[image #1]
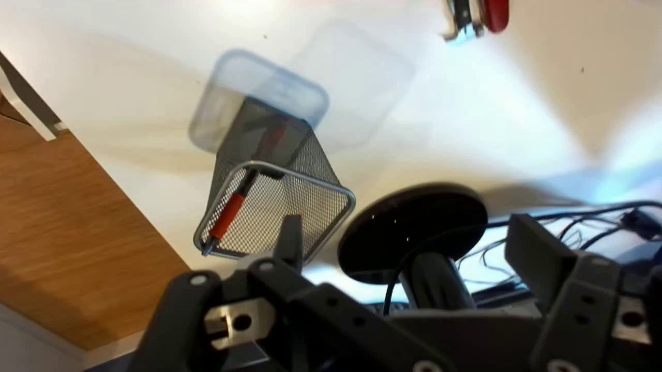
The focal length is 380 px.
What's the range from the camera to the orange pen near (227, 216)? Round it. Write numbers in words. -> Twenty-eight centimetres
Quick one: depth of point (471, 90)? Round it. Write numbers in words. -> Thirty-seven centimetres
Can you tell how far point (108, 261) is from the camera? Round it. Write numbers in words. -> One hundred fifty-five centimetres
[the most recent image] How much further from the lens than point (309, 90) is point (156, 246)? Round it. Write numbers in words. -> One hundred twenty-two centimetres
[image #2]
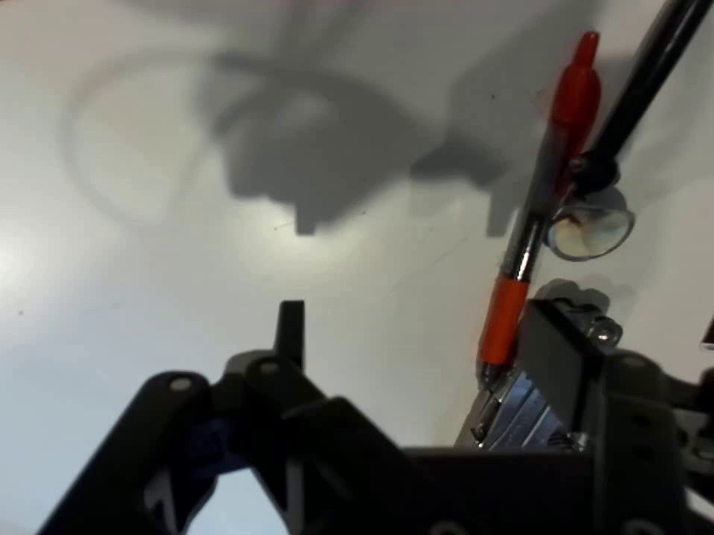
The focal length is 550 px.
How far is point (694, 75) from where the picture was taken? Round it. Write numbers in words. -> Twenty centimetres
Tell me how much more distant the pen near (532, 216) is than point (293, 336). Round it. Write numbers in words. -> Eight centimetres
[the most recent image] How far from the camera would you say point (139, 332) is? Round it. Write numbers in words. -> Twenty-three centimetres
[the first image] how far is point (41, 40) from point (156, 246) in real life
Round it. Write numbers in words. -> One hundred forty-three centimetres
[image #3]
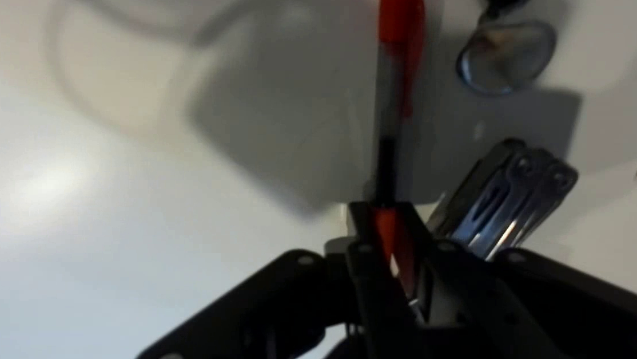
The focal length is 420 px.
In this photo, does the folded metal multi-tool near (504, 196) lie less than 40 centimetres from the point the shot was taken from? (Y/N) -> Y
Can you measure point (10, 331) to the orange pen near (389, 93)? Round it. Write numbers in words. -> Twenty-two centimetres
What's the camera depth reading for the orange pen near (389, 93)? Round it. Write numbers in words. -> Fifteen centimetres
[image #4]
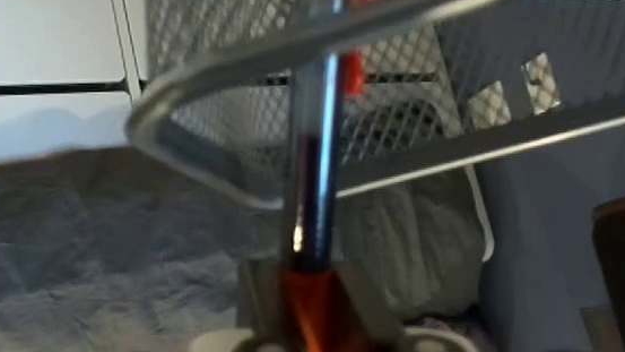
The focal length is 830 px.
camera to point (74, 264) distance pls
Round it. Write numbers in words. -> One hundred thirty-two centimetres
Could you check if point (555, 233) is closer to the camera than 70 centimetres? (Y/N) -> N
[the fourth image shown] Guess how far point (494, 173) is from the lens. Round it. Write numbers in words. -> One hundred seventy-three centimetres
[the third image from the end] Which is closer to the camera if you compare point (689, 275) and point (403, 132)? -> Point (403, 132)
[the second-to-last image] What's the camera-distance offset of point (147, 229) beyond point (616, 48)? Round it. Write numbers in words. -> Three centimetres
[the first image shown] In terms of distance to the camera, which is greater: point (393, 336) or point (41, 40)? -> Point (41, 40)
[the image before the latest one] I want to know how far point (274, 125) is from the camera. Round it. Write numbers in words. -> Sixteen centimetres
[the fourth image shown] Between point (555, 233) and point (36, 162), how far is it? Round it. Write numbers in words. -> Ninety-three centimetres
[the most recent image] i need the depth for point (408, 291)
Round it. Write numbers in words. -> One hundred sixty centimetres
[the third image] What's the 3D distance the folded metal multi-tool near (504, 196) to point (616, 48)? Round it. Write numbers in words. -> Seven centimetres
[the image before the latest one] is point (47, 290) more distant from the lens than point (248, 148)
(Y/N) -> Y
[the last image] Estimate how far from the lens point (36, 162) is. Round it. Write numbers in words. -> One hundred thirty-eight centimetres
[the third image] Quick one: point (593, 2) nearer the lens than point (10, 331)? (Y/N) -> Y
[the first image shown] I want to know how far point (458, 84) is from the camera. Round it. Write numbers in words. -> Thirty-six centimetres
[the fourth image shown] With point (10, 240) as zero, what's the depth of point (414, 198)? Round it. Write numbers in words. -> Thirty-six centimetres
